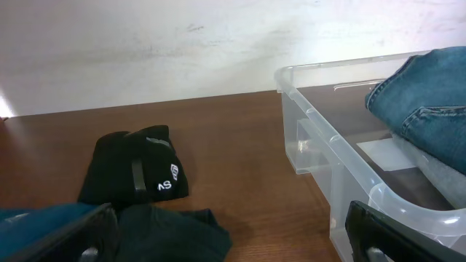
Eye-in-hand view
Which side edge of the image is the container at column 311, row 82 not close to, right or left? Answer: left
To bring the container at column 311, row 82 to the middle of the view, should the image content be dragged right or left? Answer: left
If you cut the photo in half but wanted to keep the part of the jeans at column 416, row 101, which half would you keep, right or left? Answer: right
